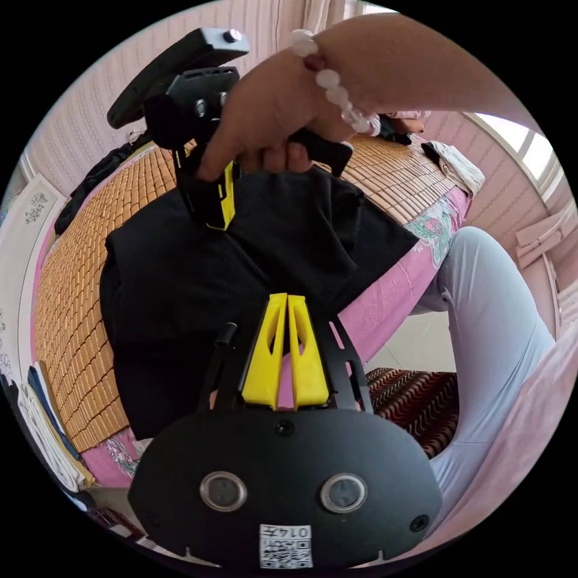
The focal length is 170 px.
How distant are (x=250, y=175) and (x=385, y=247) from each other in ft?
0.78

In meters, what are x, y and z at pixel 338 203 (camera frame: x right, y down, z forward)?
(0.066, -0.126, 0.210)

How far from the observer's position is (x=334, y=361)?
7.4 cm

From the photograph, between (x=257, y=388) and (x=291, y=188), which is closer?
(x=257, y=388)

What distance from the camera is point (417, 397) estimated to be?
10.69 inches

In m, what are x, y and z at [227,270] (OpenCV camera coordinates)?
(-0.070, -0.026, 0.178)

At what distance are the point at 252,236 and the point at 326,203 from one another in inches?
4.07

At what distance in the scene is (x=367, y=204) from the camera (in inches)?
9.60

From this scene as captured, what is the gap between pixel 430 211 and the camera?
0.883ft

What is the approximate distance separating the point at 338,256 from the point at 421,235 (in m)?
0.20

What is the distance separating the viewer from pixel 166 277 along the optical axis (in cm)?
17.3

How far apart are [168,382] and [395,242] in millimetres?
349

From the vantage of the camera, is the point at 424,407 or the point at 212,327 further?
the point at 424,407

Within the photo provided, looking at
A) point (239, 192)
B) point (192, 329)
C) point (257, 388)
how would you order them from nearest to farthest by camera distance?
point (257, 388) → point (192, 329) → point (239, 192)

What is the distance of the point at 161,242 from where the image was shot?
19.0 centimetres

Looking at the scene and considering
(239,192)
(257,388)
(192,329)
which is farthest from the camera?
(239,192)

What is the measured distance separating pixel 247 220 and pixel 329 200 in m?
0.11

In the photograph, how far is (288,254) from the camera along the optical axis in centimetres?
18.8

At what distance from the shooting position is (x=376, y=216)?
23.3cm

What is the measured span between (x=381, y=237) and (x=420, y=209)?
0.17m

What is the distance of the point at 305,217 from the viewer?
0.658ft

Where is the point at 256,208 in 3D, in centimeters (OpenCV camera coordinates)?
(-4.7, -11.4, 20.8)
